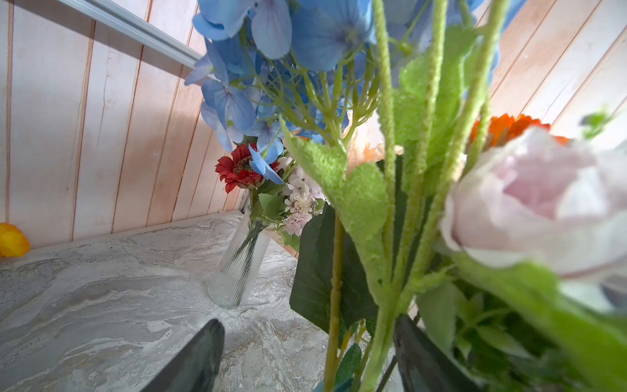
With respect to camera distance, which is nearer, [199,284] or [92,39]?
[92,39]

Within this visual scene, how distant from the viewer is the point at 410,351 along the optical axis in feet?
0.25

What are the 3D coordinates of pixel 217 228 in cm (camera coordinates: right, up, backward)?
(-26.5, -7.4, -65.1)

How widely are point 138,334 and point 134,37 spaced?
1.379 ft

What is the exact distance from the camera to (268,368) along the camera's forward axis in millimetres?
386

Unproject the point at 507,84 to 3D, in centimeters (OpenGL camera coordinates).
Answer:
(49.1, 27.0, -53.6)

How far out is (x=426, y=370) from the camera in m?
0.07

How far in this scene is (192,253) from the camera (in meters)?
0.52

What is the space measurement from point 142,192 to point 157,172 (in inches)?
2.11

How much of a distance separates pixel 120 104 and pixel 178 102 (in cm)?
10.7

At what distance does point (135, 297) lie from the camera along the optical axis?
1.240 feet

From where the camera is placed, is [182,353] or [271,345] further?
[271,345]

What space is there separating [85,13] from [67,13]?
0.169 ft

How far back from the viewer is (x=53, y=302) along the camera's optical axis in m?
0.32

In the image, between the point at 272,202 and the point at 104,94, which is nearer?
the point at 272,202

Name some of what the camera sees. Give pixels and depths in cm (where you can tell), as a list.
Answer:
- red bloom [239,167]: 33.5 cm
- glass vase [237,268]

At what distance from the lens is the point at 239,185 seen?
330 millimetres

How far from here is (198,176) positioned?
61.6cm
